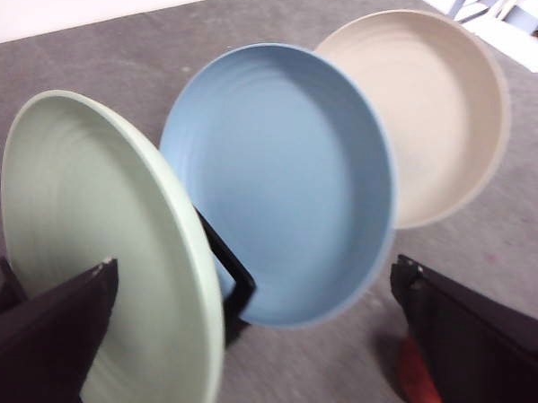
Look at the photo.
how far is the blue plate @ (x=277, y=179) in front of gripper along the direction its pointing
18 centimetres.

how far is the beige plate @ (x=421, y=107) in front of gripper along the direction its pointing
28 centimetres.

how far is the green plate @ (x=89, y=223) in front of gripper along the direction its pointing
11 centimetres.

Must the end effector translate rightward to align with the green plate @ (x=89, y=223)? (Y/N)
N.

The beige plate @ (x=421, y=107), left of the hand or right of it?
Right.

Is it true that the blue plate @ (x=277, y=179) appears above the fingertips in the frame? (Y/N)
Y.

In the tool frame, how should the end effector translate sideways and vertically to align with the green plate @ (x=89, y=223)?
Left by 10 centimetres, down by 4 centimetres.

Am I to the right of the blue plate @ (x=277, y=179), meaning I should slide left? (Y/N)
N.

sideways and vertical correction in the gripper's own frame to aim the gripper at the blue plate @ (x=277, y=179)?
Right by 2 centimetres, down by 3 centimetres.

